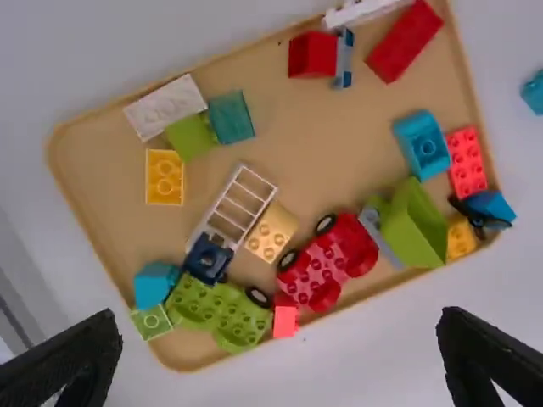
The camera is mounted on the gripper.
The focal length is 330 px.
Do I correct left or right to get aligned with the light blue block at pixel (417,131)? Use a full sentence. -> Compared with the jaws, the light blue block at pixel (417,131) is off to the right.
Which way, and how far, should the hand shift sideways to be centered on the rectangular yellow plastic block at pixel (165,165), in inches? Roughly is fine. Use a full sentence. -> The sideways correction needed to align the end effector with the rectangular yellow plastic block at pixel (165,165) is 4 in left.
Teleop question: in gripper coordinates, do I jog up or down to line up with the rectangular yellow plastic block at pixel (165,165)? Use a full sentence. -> In gripper coordinates, the vertical direction toward the rectangular yellow plastic block at pixel (165,165) is down.
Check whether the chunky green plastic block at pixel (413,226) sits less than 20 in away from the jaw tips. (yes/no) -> yes
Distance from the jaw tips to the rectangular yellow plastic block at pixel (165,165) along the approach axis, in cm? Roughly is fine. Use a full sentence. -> The gripper's remaining advance to be level with the rectangular yellow plastic block at pixel (165,165) is 21 cm.
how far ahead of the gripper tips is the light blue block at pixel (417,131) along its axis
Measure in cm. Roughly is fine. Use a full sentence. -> The gripper's remaining advance to be level with the light blue block at pixel (417,131) is 23 cm.
